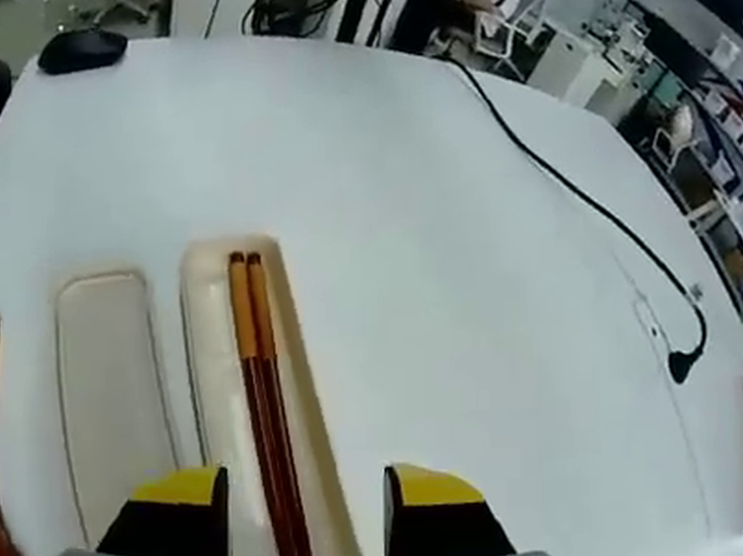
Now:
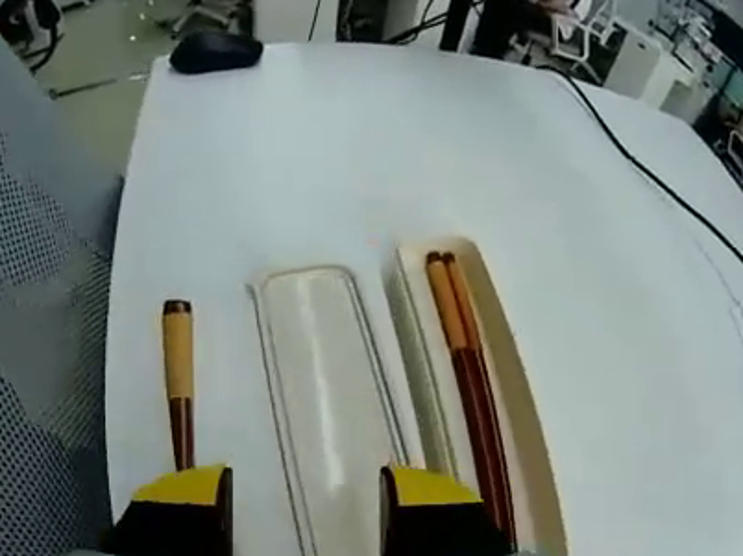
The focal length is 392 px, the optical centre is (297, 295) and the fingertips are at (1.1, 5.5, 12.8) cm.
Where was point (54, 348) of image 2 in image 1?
out of view
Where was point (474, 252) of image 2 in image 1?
[276, 252]
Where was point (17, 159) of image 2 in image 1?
out of view
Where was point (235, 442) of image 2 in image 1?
[29, 445]
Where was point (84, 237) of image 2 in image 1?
out of view
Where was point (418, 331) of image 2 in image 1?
[190, 338]
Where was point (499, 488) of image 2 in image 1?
[287, 499]
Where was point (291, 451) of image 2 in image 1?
[73, 454]
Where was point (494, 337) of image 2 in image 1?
[292, 343]
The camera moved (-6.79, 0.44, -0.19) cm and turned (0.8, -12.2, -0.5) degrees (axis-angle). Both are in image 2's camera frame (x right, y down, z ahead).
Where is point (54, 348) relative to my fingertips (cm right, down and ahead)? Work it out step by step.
In image 1: out of view, so can't triangulate
Estimated depth ~ 17.6 cm
Right of the camera ~ -12.8 cm
Down from the camera ~ 2.8 cm
Offset = (right, down, depth) - fingertips = (-12.8, 2.8, 17.6) - (1.1, 5.5, 12.8) = (-13.9, -2.7, 4.8) cm
If I closed now, would that point be between the fingertips? no
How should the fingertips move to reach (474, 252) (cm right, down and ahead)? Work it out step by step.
In image 1: (276, 252)
Lens distortion: too large to triangulate
Estimated depth ~ 20.8 cm
Right of the camera ~ 10.2 cm
Down from the camera ~ -2.5 cm
Offset = (right, down, depth) - fingertips = (10.2, -2.5, 20.8) - (1.1, 5.5, 12.8) = (9.1, -8.0, 8.0) cm
If I closed now, would that point be between the fingertips? no
